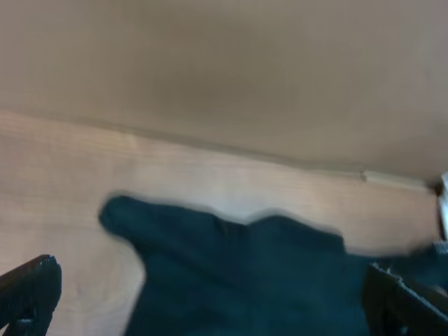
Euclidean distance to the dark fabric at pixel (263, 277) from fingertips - 404 mm
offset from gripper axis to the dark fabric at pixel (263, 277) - right: 74 mm, down: 288 mm
